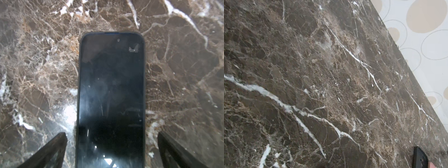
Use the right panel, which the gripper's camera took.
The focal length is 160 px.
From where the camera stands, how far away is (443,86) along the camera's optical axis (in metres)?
0.621

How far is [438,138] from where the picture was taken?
612 mm

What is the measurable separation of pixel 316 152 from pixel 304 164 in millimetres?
25

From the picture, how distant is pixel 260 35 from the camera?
0.710 ft

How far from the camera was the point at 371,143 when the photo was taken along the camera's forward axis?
0.318m

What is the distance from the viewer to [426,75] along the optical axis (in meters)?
0.617

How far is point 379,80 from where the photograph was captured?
1.314ft

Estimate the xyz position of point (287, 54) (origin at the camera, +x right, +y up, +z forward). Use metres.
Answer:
(-0.072, 0.038, 0.237)

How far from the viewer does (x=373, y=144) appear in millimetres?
323

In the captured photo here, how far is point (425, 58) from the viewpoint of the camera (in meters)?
0.573

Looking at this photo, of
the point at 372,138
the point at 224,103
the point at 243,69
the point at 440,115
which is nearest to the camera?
the point at 224,103

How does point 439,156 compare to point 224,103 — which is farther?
point 439,156

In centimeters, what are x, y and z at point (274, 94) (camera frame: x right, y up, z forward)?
(-8.1, -1.4, 20.7)

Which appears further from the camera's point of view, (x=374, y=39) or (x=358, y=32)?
(x=374, y=39)

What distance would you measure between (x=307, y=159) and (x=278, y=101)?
86 mm

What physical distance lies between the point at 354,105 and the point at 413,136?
0.272 m

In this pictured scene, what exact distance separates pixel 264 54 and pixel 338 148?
0.575 ft

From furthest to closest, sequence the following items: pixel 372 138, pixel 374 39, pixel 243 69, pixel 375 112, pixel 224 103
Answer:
pixel 374 39, pixel 375 112, pixel 372 138, pixel 243 69, pixel 224 103

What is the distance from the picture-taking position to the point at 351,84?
1.056ft

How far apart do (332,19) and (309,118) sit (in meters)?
0.198

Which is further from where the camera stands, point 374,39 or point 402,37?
point 402,37

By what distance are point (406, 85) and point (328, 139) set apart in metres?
0.369

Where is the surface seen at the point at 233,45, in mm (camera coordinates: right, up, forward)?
(-121, 41, 190)
